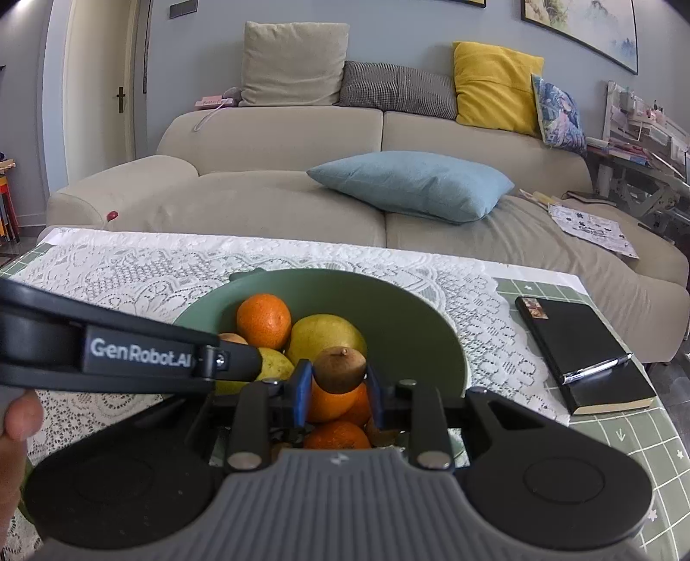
**Question:** hey which is further back, the brown fruit @ <340, 369> or the spot at pixel <287, 289>
**Answer:** The spot at pixel <287, 289>

**Question:** From the camera, how far is the spot at pixel <184, 228>?
**Answer:** 61.7 centimetres

**Question:** How distant is the spot at pixel <366, 230> from the brown fruit @ <340, 369>?
**Answer:** 55.1 centimetres

**Question:** I want to know how far the spot at pixel <373, 123> is from the camera.
**Answer:** 113.3 centimetres

**Question:** Who's closer to the camera, the spot at pixel <346, 113> or the spot at pixel <527, 281>?
**Answer:** The spot at pixel <527, 281>

**Question:** Checking: how far is the spot at pixel <326, 310> from my camera right now?
**Answer:** 28.3 centimetres

**Question:** How far off is the spot at pixel <527, 281> from the spot at pixel <184, 228>?
**Answer:** 66.5 centimetres

